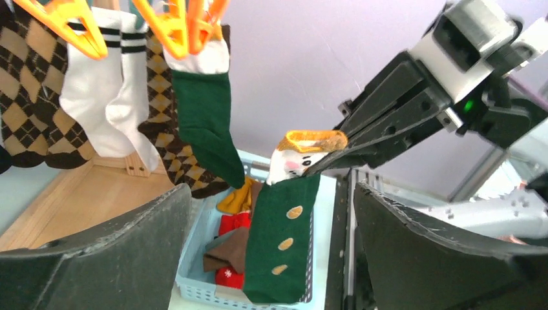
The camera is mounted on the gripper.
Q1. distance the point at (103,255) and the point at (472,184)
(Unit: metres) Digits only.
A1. 0.845

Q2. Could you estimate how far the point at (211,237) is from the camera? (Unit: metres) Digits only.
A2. 0.534

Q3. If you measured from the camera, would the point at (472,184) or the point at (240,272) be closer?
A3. point at (240,272)

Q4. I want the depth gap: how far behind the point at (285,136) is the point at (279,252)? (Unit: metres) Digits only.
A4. 0.100

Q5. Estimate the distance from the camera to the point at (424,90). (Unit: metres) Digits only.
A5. 0.217

